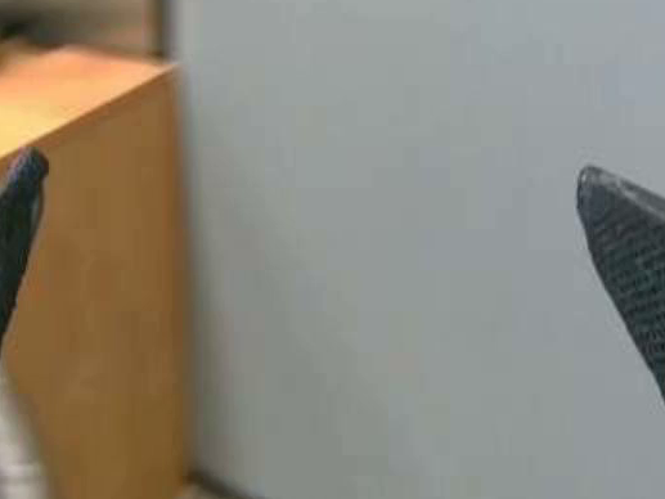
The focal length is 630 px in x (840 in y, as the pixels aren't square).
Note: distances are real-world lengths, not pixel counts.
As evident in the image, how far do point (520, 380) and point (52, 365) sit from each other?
41.2cm

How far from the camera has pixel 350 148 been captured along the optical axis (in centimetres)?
58.6

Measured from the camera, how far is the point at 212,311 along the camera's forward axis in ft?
2.32

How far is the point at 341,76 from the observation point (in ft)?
1.87

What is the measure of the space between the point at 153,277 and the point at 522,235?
0.36m

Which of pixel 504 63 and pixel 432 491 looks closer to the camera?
pixel 504 63

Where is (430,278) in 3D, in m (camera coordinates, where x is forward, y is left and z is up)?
(0.594, -0.087, -0.019)

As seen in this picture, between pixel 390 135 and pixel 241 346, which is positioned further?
pixel 241 346

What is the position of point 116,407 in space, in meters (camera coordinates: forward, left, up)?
(0.626, 0.219, -0.120)

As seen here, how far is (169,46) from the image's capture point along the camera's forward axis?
0.63 m

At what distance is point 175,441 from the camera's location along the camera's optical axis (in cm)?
76.6

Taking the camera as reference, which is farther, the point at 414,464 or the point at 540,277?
the point at 414,464

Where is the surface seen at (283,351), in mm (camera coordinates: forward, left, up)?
(684, 55, -82)

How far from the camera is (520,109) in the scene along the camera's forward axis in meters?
0.52

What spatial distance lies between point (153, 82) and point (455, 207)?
29.8 cm

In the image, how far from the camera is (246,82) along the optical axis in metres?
0.61

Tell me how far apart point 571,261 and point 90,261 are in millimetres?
412

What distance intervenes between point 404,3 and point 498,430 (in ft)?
1.01

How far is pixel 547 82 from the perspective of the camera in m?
0.51

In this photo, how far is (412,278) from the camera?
0.60m

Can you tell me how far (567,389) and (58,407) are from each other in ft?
1.46
